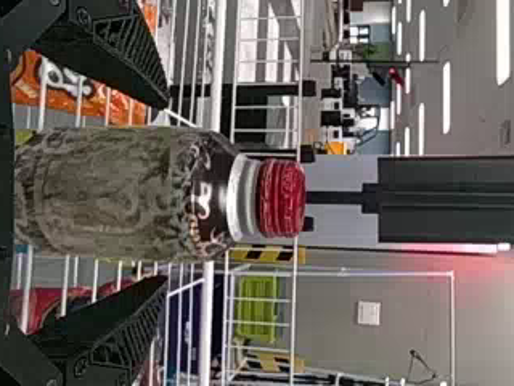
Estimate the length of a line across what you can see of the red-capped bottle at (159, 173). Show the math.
True size: about 5.8 cm
Edge pixels: (159, 127), (159, 259)
Size in pixels = 259 - 127 = 132 px
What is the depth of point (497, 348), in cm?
181.1
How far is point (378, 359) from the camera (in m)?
1.89
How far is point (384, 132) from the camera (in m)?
8.47
